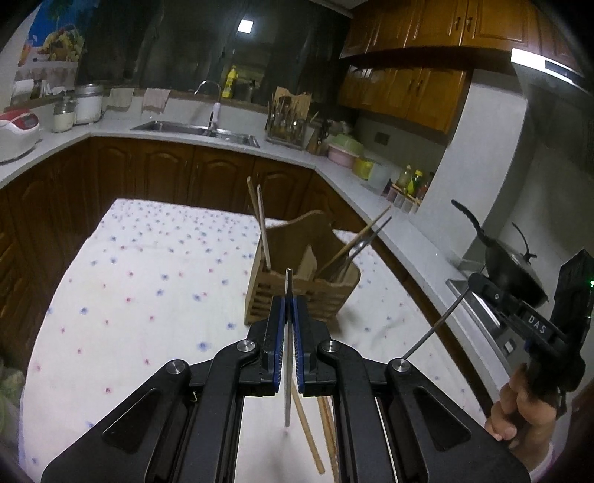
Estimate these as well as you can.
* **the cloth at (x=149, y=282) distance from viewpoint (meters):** 0.337
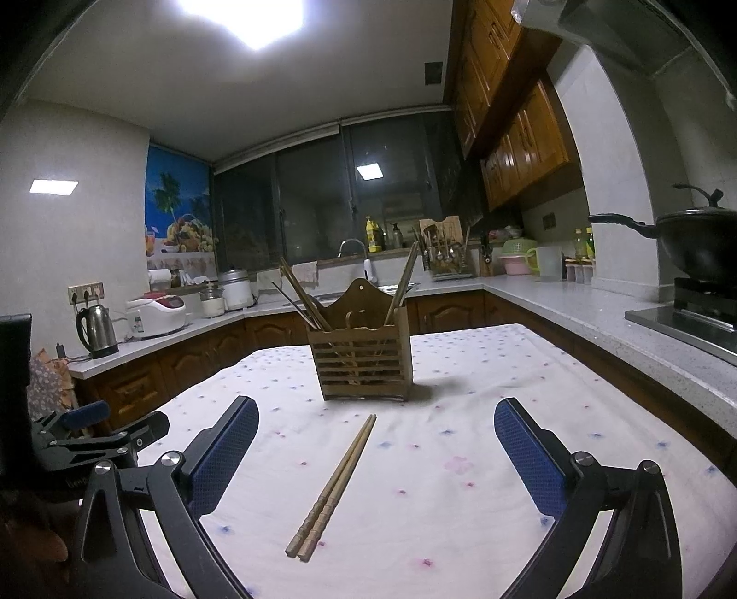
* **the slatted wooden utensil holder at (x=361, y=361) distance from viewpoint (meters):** 0.414
